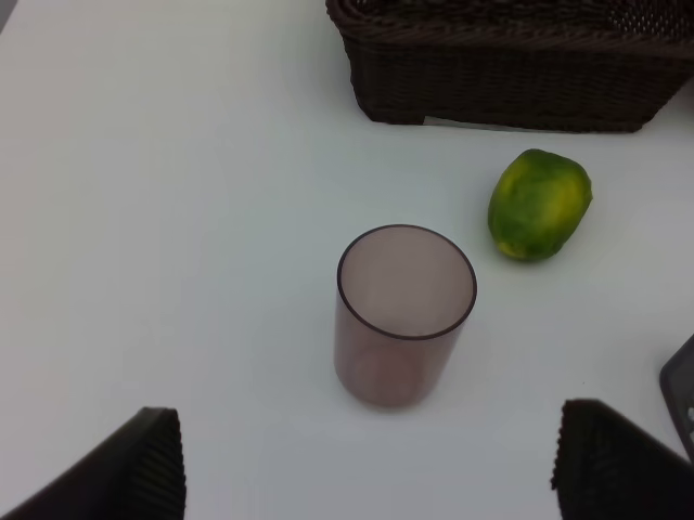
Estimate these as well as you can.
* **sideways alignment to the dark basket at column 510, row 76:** right: 11.5 centimetres
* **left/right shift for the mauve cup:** right: 2.8 centimetres
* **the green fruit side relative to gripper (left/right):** right
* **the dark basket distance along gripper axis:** 40.1 centimetres
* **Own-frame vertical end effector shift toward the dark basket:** up
